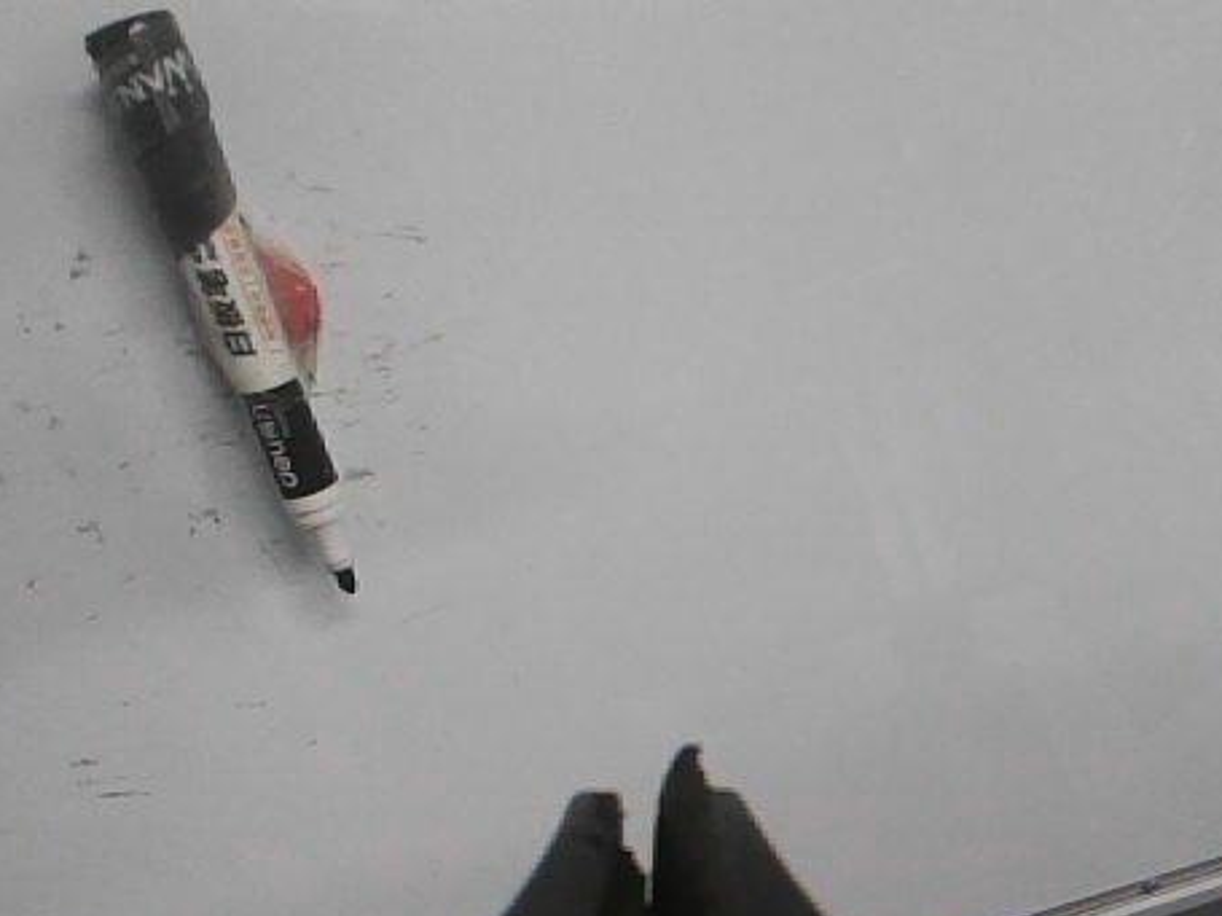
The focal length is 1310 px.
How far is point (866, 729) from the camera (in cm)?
41.6
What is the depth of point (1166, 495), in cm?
40.7
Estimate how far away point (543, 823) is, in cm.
40.1
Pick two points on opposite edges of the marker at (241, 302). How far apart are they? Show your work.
Real span ≈ 1.8 cm
Opposite edges: (197, 321), (269, 292)
Span in the image = √((269 - 197)² + (321 - 292)²) = 78 px
